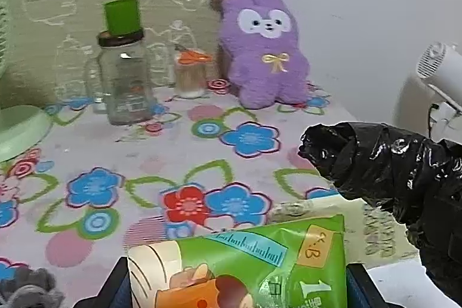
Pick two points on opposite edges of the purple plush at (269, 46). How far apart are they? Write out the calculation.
Actual size ≈ 11.6 cm
Edges: (229, 55), (298, 41)
Apparent size = √((298 - 229)² + (55 - 41)²) = 70 px
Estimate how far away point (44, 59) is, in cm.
57.8
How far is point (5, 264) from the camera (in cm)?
31.5
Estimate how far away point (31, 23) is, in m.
0.53
